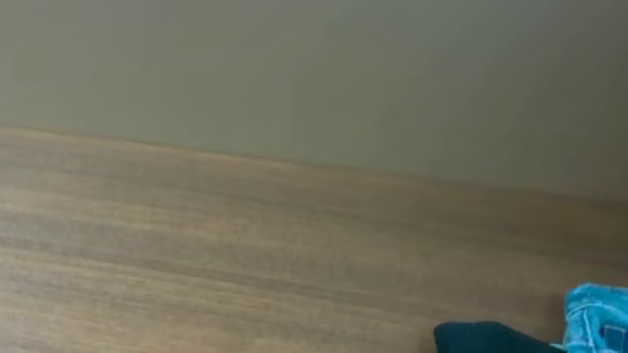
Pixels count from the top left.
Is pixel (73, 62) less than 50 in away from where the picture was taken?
yes
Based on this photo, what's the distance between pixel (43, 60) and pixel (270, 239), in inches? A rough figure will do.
13 in
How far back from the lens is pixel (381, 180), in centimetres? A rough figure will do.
61 cm
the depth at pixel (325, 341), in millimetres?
376 mm
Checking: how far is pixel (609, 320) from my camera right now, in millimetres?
404 mm
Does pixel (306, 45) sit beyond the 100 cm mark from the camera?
no
